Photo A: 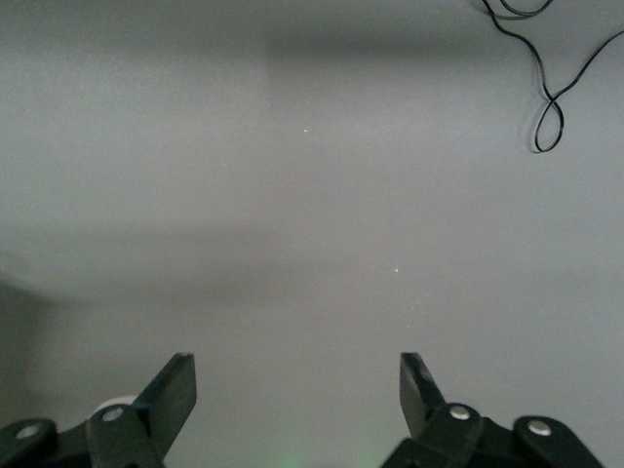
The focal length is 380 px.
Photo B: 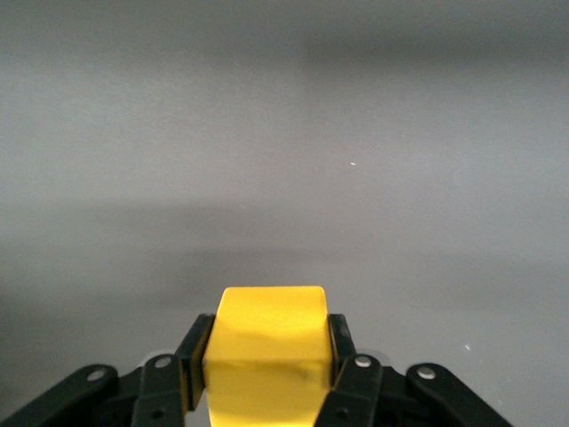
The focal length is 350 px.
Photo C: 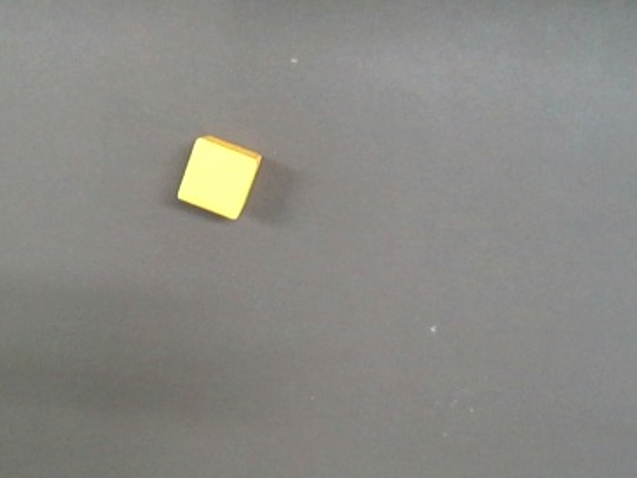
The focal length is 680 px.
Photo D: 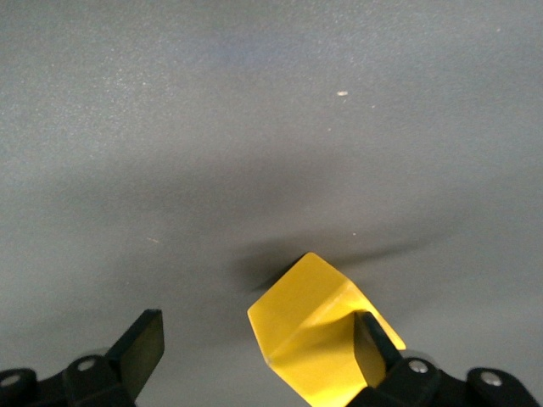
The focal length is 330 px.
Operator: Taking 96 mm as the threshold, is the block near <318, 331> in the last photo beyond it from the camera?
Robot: yes
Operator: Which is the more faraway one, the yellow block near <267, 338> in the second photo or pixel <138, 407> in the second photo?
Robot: yellow block near <267, 338> in the second photo
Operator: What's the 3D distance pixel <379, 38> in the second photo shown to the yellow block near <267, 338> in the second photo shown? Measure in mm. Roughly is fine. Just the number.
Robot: 312
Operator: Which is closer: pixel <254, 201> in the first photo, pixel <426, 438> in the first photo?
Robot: pixel <426, 438> in the first photo
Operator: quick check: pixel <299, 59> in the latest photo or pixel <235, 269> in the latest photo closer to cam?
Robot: pixel <299, 59> in the latest photo
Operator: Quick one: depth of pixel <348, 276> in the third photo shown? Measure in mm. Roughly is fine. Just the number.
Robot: 592
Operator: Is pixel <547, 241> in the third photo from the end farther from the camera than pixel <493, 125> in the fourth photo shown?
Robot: yes
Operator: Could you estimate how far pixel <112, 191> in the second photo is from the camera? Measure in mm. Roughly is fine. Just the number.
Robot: 384
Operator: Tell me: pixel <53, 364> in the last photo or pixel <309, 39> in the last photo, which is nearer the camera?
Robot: pixel <309, 39> in the last photo
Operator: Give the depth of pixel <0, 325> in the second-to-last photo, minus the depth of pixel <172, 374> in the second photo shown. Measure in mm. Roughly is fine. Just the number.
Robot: 481
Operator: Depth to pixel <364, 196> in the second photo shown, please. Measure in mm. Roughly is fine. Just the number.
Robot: 369
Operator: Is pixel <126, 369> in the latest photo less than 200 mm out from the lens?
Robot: yes
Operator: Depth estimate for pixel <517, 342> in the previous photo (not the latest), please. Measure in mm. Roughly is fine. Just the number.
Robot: 606
